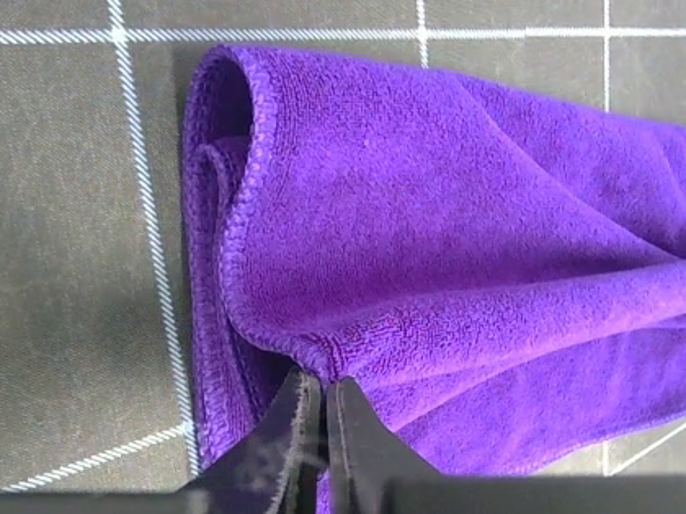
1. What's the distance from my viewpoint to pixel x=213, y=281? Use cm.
around 17.4 centimeters
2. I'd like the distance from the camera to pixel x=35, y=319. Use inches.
around 6.2 inches
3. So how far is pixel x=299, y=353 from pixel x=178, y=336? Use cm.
around 4.8 centimeters
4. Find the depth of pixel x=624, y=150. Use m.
around 0.268 meters
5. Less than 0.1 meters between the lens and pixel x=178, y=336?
no
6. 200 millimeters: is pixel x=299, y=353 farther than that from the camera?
no
